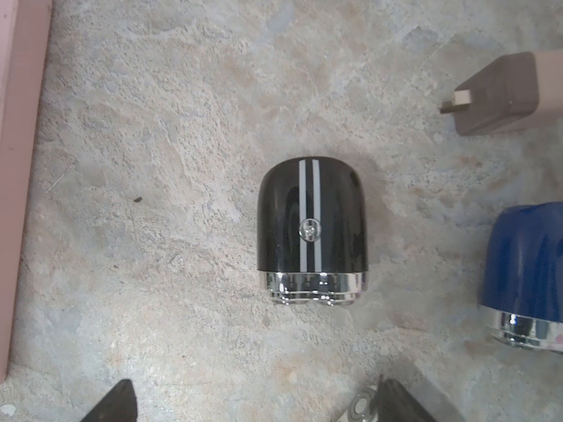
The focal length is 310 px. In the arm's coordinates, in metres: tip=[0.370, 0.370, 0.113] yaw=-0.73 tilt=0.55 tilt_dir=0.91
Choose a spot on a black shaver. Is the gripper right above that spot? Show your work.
Black shaver: at (311, 228)
Spot straight below the gripper: (263, 319)
Error right in the image: about 0.023 m
Error up in the image: about 0.049 m
Image right, in the arm's axes = (cos(yaw), sin(yaw)) = (cos(-0.73), sin(-0.73)) = (0.745, -0.667)
Image up, in the arm's axes = (-sin(yaw), cos(yaw)) = (0.667, 0.745)
Move = error right * image right + error up * image up = 0.023 * (0.745, -0.667) + 0.049 * (0.667, 0.745) = (0.050, 0.021) m
Target = tip + move = (0.370, 0.370) + (0.050, 0.021) = (0.420, 0.391) m
Distance to move = sqrt(0.050^2 + 0.021^2) = 0.054 m
Lined up (within 0.02 m)? 0.054 >= 0.02, so no
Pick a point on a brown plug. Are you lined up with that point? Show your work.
Brown plug: at (521, 94)
Spot straight below the gripper: (263, 319)
Error right in the image: about 0.116 m
Error up in the image: about 0.105 m
Image right, in the arm's axes = (cos(yaw), sin(yaw)) = (cos(-0.73), sin(-0.73)) = (0.745, -0.667)
Image up, in the arm's axes = (-sin(yaw), cos(yaw)) = (0.667, 0.745)
Move = error right * image right + error up * image up = 0.116 * (0.745, -0.667) + 0.105 * (0.667, 0.745) = (0.156, 0.001) m
Target = tip + move = (0.370, 0.370) + (0.156, 0.001) = (0.526, 0.371) m
Distance to move = sqrt(0.156^2 + 0.001^2) = 0.156 m
Lined up (within 0.02 m)? 0.156 >= 0.02, so no
